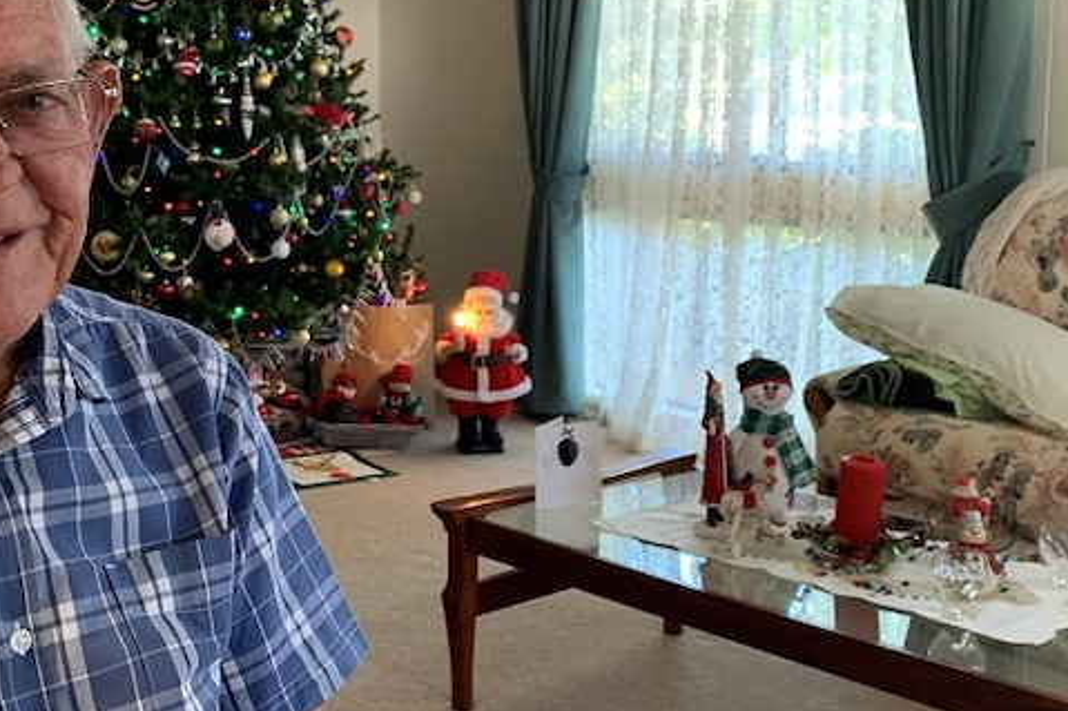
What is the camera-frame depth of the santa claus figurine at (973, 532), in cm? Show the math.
Edge pixels: (973, 474), (992, 576)
Real size across the line of sight ≈ 15.7 cm
Size in pixels = √((992 − 973)² + (576 − 474)²) = 104 px
Focal length ≈ 1330 px
Distance = focal length × real size ÷ size in pixels = 1330 × 15.7 ÷ 104 = 200.8 cm
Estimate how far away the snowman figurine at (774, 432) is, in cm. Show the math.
Edge pixels: (741, 361), (784, 525)
Real size across the line of sight ≈ 28.5 cm
Size in pixels = √((784 − 741)² + (525 − 361)²) = 170 px
Distance = focal length × real size ÷ size in pixels = 1330 × 28.5 ÷ 170 = 223.0 cm
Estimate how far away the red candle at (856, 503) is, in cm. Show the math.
Edge pixels: (863, 454), (855, 550)
Real size across the line of sight ≈ 15.1 cm
Size in pixels = √((863 − 855)² + (550 − 454)²) = 96 px
Distance = focal length × real size ÷ size in pixels = 1330 × 15.1 ÷ 96 = 209.2 cm
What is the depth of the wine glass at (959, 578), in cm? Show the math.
Edge pixels: (956, 546), (956, 620)
Real size across the line of sight ≈ 10.8 cm
Size in pixels = 620 − 546 = 74 px
Distance = focal length × real size ÷ size in pixels = 1330 × 10.8 ÷ 74 = 194.1 cm
